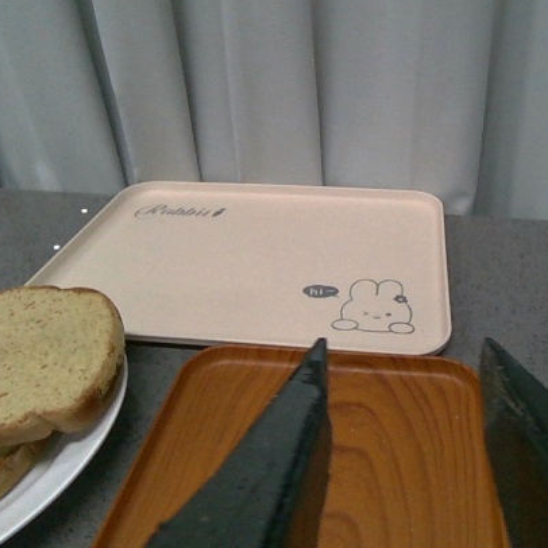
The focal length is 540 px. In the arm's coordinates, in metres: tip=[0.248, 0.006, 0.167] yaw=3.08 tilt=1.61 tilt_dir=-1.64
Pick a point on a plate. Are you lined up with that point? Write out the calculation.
Plate: at (66, 469)
Where the gripper would land if lowered straight down: below the image
Offset right in the image ≈ -0.176 m
Offset up in the image ≈ 0.128 m
Image right, in the arm's axes = (cos(yaw), sin(yaw)) = (cos(3.08), sin(3.08)) = (-0.998, 0.062)
Image up, in the arm's axes = (-sin(yaw), cos(yaw)) = (-0.062, -0.998)
Move = offset right * image right + offset up * image up = -0.176 * (-0.998, 0.062) + 0.128 * (-0.062, -0.998) = (0.168, -0.139) m
Target = tip + move = (0.248, 0.006) + (0.168, -0.139) = (0.416, -0.133) m
Length of the move = sqrt(0.168^2 + (-0.139)^2) = 0.218 m
Lined up (within 0.02 m)? 0.218 >= 0.02, so no
